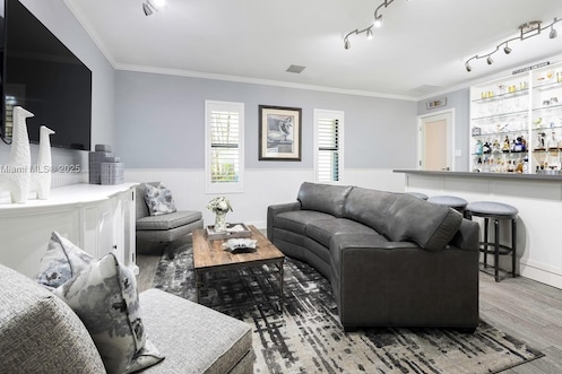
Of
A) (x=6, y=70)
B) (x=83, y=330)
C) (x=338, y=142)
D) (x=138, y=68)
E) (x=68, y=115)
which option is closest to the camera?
(x=83, y=330)

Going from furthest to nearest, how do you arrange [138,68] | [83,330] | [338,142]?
[338,142]
[138,68]
[83,330]

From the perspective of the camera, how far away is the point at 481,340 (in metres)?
1.86

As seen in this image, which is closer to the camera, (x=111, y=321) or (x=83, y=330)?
(x=83, y=330)

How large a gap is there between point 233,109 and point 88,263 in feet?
13.8

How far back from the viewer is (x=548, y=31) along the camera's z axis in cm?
307

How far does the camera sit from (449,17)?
9.25 feet

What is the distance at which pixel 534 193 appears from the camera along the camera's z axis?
2.69 m

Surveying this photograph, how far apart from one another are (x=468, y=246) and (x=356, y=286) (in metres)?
0.79

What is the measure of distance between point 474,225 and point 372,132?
438cm

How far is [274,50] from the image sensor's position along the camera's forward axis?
12.4ft

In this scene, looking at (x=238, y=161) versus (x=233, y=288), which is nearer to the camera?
(x=233, y=288)

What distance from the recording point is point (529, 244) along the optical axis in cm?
277

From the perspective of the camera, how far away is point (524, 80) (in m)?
4.28

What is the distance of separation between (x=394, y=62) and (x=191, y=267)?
3955mm

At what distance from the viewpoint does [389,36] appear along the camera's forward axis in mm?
3300

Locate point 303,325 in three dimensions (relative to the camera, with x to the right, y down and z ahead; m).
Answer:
(0.17, 0.97, 2.09)

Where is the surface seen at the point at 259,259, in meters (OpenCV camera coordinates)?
(-0.15, 0.54, 2.26)

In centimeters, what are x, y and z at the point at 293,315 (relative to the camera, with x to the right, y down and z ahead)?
(10, 96, 223)

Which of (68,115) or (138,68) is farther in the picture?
(138,68)

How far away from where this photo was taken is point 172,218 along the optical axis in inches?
145

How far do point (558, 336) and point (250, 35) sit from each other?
151 inches

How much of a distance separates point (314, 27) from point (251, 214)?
125 inches
